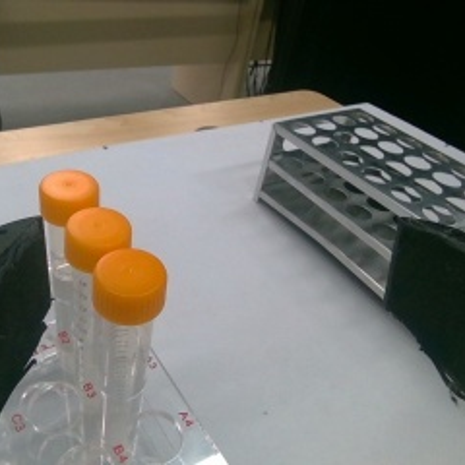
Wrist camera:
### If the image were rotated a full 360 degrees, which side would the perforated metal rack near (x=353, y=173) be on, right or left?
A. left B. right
B

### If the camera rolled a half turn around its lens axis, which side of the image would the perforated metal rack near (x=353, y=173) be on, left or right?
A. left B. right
A

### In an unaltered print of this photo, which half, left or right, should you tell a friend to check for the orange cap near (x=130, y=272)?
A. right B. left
B

